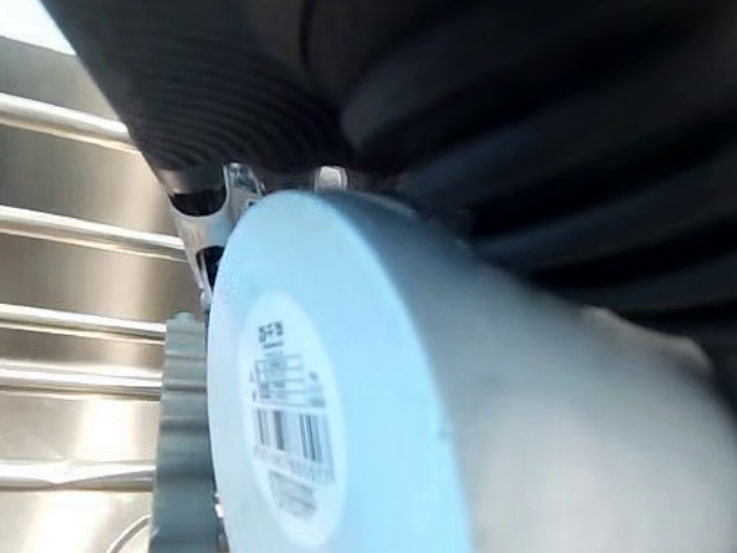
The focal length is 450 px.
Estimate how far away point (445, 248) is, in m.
0.057
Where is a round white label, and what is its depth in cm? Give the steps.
Pixel: (295, 431)
Endpoints: (277, 292), (309, 545)
Apparent size = √((309 - 277)² + (545 - 292)²) = 255 px
Physical size ≈ 3.7 cm
Depth = focal length × physical size / apparent size = 450 × 3.7 / 255 = 6.5 cm
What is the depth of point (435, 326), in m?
0.048
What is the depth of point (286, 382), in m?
0.066
